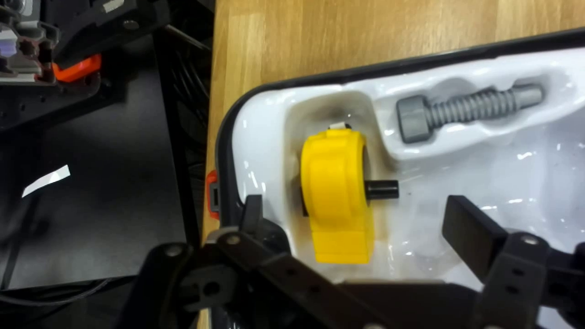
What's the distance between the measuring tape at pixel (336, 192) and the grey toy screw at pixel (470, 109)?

Approximately 6.2 cm

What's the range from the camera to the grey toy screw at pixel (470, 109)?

Approximately 13.1 cm

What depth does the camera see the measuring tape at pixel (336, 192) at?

Approximately 13.9 cm

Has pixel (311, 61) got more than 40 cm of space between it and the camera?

No

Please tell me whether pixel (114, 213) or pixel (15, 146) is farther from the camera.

Pixel (15, 146)

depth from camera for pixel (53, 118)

Approximately 26.6 cm

